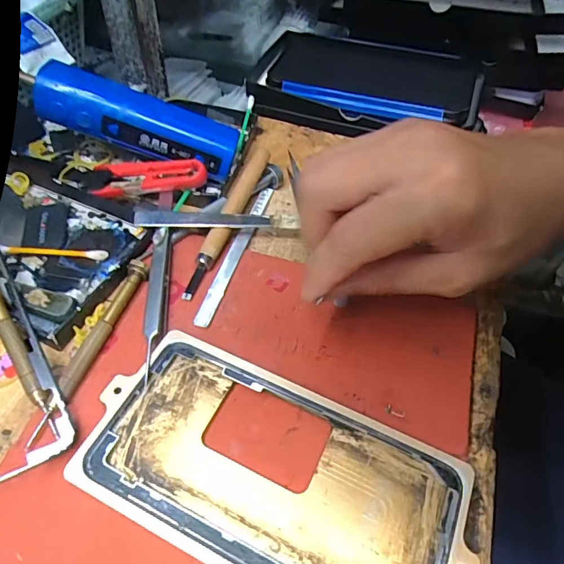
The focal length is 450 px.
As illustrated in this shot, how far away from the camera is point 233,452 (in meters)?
0.212

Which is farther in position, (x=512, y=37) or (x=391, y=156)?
(x=512, y=37)

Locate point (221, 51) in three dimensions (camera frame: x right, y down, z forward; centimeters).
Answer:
(-8.2, -31.7, 62.1)

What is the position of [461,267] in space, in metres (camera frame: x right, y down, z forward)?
(0.082, -0.007, 0.206)

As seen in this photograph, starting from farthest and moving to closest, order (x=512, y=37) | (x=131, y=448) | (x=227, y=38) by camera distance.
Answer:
(x=227, y=38), (x=512, y=37), (x=131, y=448)

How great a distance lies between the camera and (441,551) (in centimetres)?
18.5

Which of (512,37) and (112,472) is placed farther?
(512,37)

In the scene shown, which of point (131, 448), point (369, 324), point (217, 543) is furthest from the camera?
point (369, 324)

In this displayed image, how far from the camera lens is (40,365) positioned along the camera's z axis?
8.71 inches

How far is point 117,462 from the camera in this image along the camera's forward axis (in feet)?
0.669

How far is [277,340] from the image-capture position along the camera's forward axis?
0.251 meters

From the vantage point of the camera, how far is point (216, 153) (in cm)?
31.0

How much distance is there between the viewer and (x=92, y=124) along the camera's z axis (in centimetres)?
29.3

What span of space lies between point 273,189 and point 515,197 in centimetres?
18.1

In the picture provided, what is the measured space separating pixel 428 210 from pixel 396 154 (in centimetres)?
3.0

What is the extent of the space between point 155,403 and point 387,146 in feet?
0.530

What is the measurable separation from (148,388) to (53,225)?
135 millimetres

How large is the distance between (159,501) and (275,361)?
0.086 metres

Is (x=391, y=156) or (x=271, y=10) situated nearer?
(x=391, y=156)

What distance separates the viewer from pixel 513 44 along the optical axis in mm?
411

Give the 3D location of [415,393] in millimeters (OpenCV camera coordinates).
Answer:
(70, 58, 235)

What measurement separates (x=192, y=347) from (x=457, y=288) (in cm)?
13.5

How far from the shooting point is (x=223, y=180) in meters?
0.324
